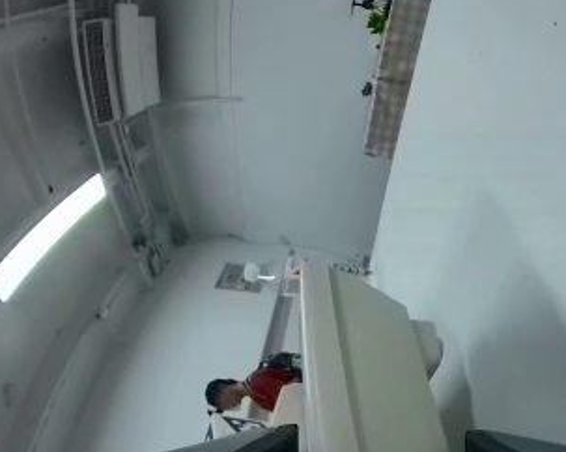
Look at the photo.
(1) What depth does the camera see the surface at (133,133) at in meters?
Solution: 3.33
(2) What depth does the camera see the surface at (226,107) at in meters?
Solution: 3.09
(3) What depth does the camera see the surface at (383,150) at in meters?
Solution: 1.76
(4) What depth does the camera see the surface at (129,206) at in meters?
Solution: 3.13
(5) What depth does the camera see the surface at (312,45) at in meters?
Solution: 2.55
